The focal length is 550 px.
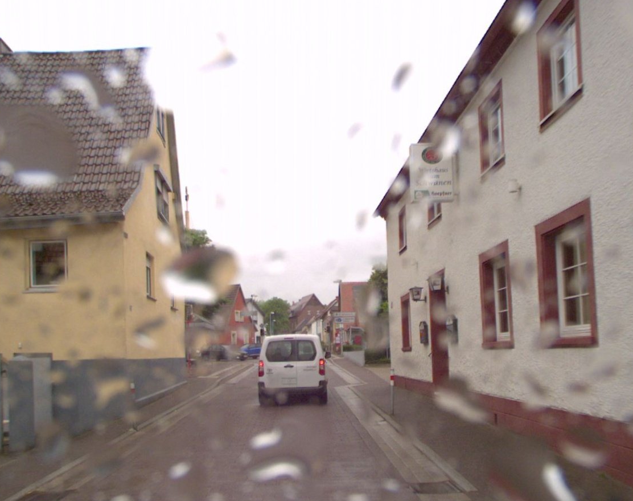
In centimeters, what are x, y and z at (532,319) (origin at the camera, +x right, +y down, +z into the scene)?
(292, 95, 761)

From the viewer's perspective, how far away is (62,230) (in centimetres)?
1262

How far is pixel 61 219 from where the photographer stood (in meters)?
12.3

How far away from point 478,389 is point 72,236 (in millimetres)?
9363

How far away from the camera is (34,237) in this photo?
41.2ft

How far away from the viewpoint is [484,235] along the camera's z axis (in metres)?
9.51

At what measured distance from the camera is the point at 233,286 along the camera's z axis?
203ft

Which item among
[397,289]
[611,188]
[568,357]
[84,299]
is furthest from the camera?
[397,289]

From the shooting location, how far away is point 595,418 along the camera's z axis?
598 centimetres

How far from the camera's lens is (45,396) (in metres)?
9.24

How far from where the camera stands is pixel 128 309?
12.7m

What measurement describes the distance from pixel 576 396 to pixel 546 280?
1622 mm

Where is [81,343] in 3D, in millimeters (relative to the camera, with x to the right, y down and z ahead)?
(-5380, 2094, 12220)

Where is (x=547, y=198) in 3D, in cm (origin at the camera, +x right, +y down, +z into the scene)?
(289, -59, 730)

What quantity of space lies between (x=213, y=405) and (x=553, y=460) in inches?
368

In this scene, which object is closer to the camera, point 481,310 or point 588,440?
point 588,440

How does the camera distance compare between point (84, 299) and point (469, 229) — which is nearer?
point (469, 229)

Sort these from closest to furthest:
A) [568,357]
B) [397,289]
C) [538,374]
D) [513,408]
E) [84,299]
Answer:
[568,357], [538,374], [513,408], [84,299], [397,289]

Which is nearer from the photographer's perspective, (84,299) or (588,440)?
(588,440)

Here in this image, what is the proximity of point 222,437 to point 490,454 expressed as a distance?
14.8ft

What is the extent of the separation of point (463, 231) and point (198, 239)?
27.7m

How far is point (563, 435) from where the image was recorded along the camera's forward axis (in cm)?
668

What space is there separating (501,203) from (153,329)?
1002 centimetres
